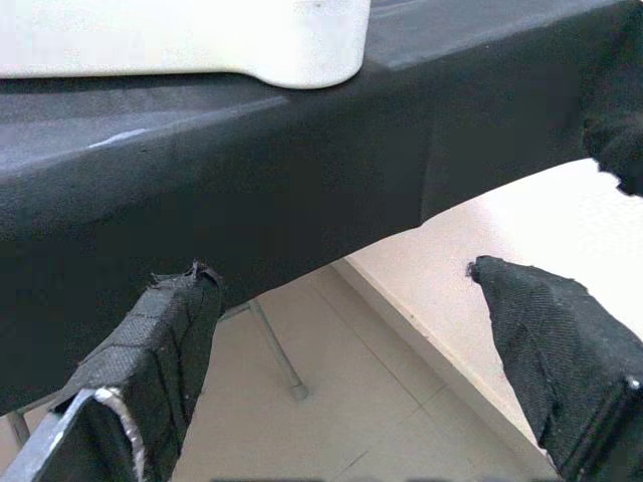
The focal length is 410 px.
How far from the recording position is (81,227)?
0.577 feet

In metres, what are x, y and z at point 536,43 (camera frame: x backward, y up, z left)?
(-0.259, 0.126, -0.136)

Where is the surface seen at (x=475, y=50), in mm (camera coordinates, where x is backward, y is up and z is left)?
(-245, 115, -92)

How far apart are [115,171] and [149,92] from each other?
5.1 centimetres

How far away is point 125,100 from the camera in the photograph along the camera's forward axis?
0.193 metres

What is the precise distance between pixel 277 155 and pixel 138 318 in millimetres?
145

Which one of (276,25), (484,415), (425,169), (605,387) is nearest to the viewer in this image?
(605,387)

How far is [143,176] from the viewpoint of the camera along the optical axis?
0.178 m

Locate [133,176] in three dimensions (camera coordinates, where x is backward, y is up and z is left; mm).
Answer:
(-176, 28, 83)

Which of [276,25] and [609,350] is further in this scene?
[276,25]

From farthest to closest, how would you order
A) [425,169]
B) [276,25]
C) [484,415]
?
[484,415] → [425,169] → [276,25]

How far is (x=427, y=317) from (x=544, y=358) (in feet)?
2.627

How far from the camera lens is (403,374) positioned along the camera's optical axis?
86.6 cm

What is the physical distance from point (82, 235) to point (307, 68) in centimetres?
12.7

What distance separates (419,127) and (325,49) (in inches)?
3.34

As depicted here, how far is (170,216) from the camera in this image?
0.193 metres

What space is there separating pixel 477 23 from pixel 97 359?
0.291 metres

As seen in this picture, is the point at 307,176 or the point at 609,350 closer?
the point at 609,350

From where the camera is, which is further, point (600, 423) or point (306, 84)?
point (306, 84)

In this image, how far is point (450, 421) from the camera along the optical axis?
795 mm

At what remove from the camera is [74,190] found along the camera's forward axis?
0.550 feet

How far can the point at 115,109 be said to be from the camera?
7.36 inches

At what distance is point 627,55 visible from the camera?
292 millimetres
